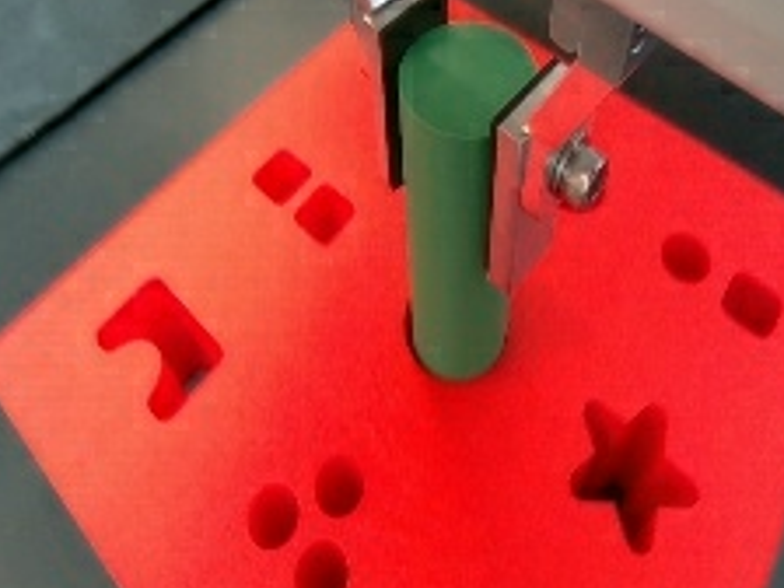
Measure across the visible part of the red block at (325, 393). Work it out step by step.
Actual size ≈ 24.5 cm
Edge pixels: (42, 299), (779, 545)
Size in pixels = sqrt((779 - 42)^2 + (545 - 299)^2) = 777 px
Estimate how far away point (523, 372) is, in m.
0.178
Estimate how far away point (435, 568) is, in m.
0.151
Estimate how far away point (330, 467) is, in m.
0.167
